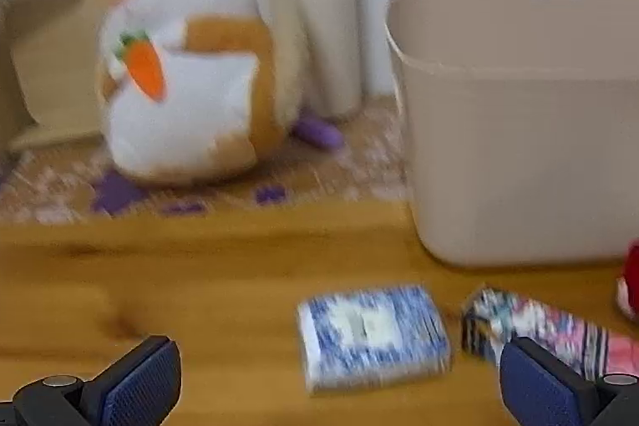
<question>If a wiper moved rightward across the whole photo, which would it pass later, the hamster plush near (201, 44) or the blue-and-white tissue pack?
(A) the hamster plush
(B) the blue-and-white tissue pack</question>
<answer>B</answer>
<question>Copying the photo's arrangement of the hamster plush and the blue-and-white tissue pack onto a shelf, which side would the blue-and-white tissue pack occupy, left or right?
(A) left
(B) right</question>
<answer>B</answer>
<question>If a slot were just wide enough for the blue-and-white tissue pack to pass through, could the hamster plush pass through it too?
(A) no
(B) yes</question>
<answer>A</answer>
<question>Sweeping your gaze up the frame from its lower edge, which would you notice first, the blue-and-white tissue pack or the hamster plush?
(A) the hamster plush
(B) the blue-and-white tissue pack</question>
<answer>B</answer>
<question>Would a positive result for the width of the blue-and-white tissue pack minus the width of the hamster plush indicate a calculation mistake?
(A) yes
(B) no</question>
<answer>A</answer>
